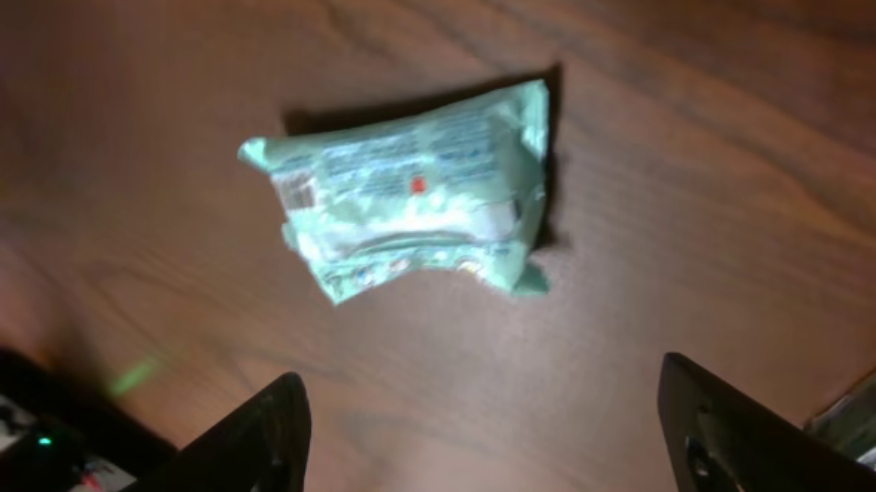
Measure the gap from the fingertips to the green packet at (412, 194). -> roughly 8.9 cm
